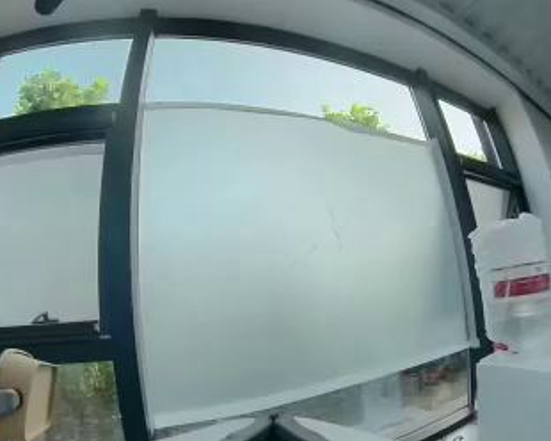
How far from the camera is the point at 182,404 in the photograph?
0.753m

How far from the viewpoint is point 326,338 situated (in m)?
0.992

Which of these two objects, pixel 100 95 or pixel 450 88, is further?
pixel 450 88

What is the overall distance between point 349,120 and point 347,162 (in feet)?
1.028

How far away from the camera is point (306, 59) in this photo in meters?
1.547

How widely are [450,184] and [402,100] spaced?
2.204 feet

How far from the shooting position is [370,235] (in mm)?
1224

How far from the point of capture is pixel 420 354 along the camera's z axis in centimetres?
110.9

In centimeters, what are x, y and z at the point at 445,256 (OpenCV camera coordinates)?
(95.4, 17.0, 136.0)

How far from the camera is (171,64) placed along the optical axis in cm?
123.4

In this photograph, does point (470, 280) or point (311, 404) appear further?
point (470, 280)

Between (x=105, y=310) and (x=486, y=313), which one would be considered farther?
(x=486, y=313)

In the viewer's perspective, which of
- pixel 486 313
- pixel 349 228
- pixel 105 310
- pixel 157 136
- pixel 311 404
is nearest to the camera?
pixel 105 310

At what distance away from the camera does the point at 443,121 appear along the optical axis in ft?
5.347

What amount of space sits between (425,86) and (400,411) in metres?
2.058

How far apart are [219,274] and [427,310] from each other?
104.5cm

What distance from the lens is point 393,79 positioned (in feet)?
5.781

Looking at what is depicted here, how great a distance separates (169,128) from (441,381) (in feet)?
6.067

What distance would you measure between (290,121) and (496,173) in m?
1.647

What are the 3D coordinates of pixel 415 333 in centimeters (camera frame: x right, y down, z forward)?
(68.8, 52.2, 113.7)

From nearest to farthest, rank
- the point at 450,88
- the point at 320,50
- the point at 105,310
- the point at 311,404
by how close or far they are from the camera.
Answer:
the point at 105,310 < the point at 311,404 < the point at 320,50 < the point at 450,88

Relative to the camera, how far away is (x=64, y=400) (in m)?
0.624

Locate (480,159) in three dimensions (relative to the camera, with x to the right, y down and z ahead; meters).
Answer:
(1.653, -0.570, 1.924)
